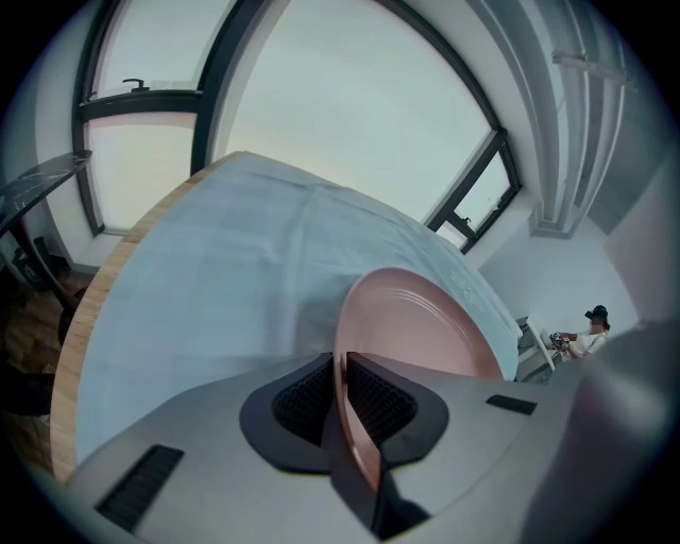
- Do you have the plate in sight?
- Yes.
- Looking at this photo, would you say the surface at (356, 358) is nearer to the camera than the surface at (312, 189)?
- Yes.
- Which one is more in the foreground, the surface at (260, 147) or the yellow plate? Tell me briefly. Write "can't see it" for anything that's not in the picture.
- can't see it
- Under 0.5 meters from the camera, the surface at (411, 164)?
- No.
